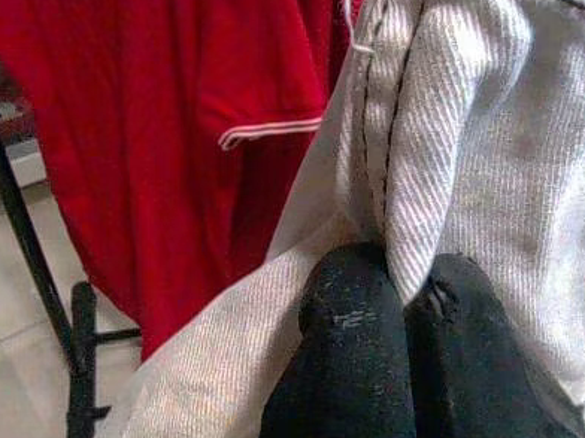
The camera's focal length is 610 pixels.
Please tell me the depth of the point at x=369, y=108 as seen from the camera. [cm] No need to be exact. Approximately 8 cm
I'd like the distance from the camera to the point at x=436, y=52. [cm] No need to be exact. Approximately 7 cm
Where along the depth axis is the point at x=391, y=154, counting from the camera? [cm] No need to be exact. Approximately 8 cm
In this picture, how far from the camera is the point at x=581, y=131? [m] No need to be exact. Approximately 0.09 m
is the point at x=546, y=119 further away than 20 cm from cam No
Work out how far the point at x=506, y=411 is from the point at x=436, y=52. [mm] Approximately 42 mm
